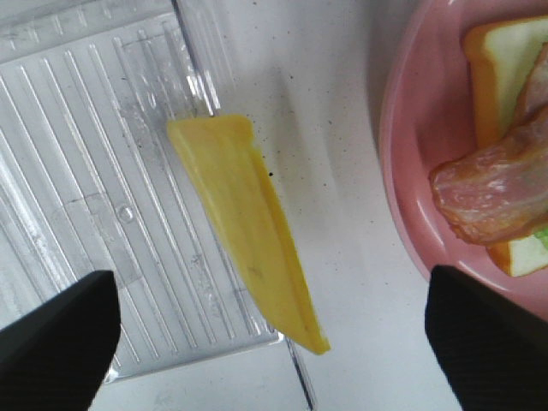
Estimate the distance between the camera and the plate at 411,215.
A: 133 mm
B: 190 mm
B
Estimate the distance between the camera and the spot at 527,303.
A: 111 mm
B: 207 mm
B
Estimate the distance between the camera and the spot at 392,258.
A: 218 mm
B: 423 mm
A
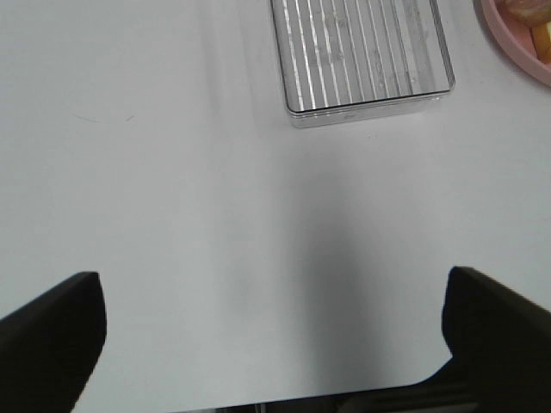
Estimate the distance between the camera and the empty tray at 362,60.
A: 84 mm
B: 183 mm
C: 396 mm
C
Estimate the distance between the camera and the pink plate at 516,35.
A: 90 mm
B: 388 mm
C: 146 mm
D: 238 mm
B
Estimate the distance between the camera and the spot at 258,391.
A: 503 mm
B: 335 mm
B
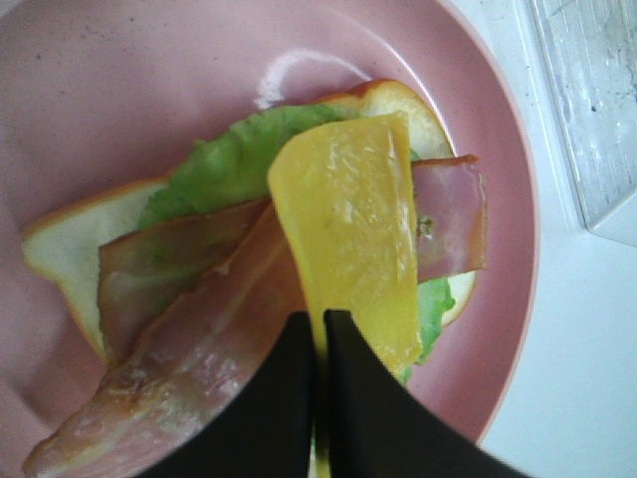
Estimate the distance between the camera and the bacon at 189,329.
A: 71 mm
B: 127 mm
B
Estimate the distance between the camera and the spot at 522,99.
A: 229 mm
B: 58 mm
C: 115 mm
A
Estimate the distance between the camera and the cheese at 352,230.
A: 267 mm
B: 67 mm
C: 134 mm
C
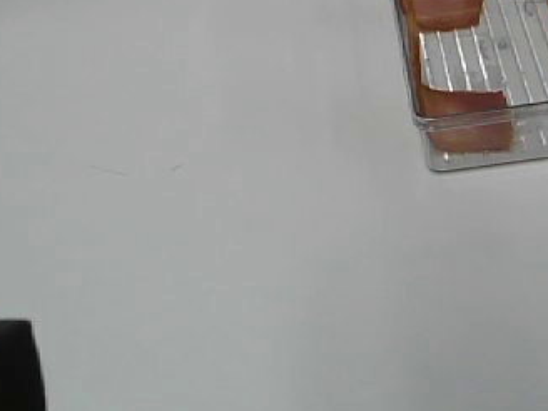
Estimate the distance between the camera and the spot at 333,356.
A: 181 mm
B: 267 mm
C: 394 mm
D: 122 mm
C
Estimate the distance between the camera and the spot at 65,106.
A: 1144 mm
B: 1680 mm
C: 530 mm
D: 779 mm
C
Estimate the distance between the camera and the spot at 146,291.
A: 690 mm
B: 436 mm
C: 276 mm
B
